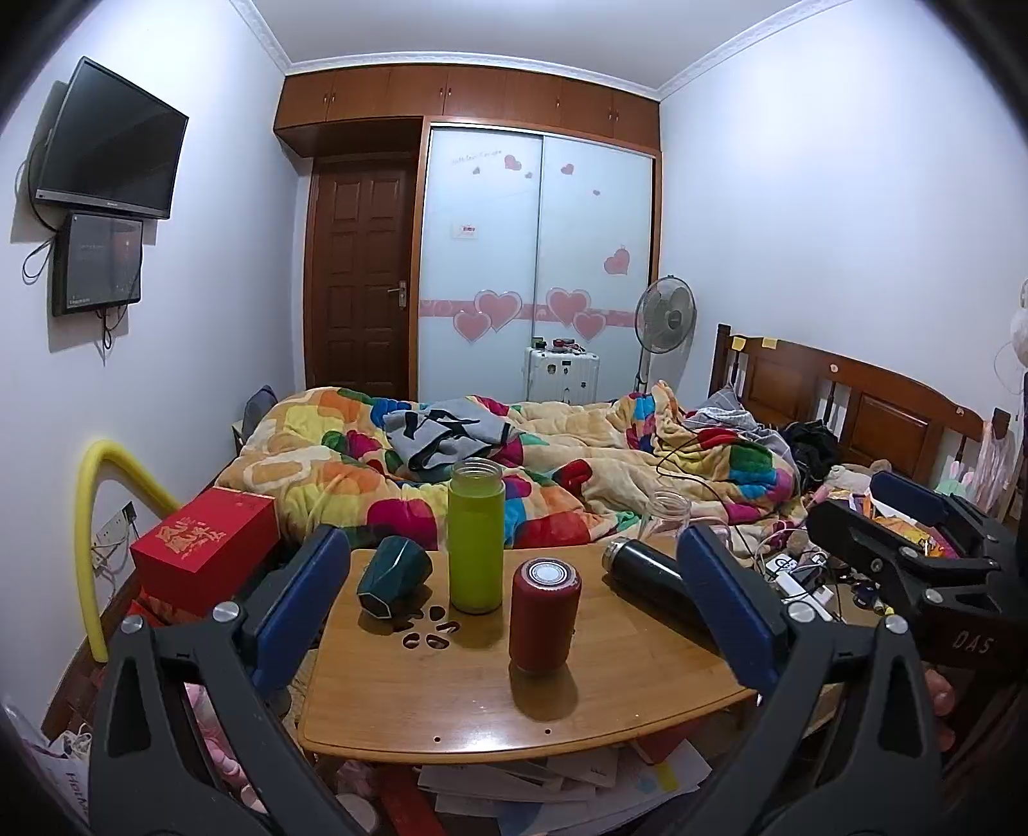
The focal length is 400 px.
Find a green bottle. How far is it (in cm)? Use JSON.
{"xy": [476, 483], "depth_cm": 39.4}
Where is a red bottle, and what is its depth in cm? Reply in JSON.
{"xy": [547, 588], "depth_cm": 30.6}
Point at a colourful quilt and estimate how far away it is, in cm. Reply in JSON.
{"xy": [579, 468], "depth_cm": 92.5}
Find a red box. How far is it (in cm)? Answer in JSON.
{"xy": [198, 555], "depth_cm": 40.9}
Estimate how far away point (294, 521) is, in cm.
65.5
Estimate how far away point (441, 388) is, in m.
2.447
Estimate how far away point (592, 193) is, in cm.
222.9
